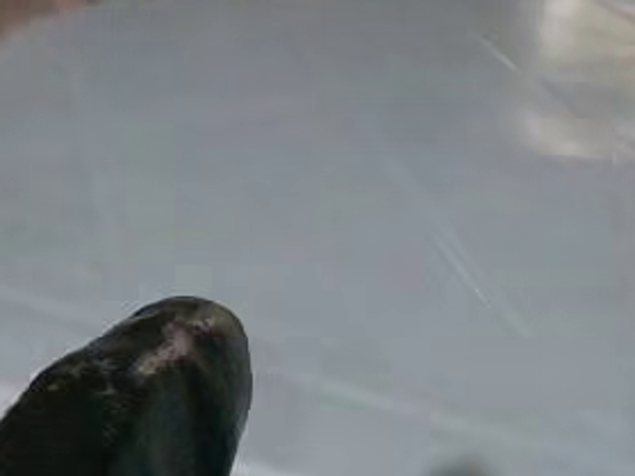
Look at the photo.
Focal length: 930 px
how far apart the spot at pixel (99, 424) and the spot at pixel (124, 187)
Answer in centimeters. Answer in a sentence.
Taking depth into account, the spot at pixel (99, 424) and the spot at pixel (124, 187) are 27.6 cm apart.
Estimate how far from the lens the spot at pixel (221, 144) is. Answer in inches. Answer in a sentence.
The spot at pixel (221, 144) sits 14.8 in from the camera.
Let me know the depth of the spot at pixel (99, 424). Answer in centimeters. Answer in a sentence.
The camera sees the spot at pixel (99, 424) at a depth of 7.3 cm.
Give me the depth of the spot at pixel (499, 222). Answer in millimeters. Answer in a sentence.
The spot at pixel (499, 222) has a depth from the camera of 334 mm.
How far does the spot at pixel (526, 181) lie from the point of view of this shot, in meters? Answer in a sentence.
From where the picture was taken, the spot at pixel (526, 181) is about 0.365 m away.
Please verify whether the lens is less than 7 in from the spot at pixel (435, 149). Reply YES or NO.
NO
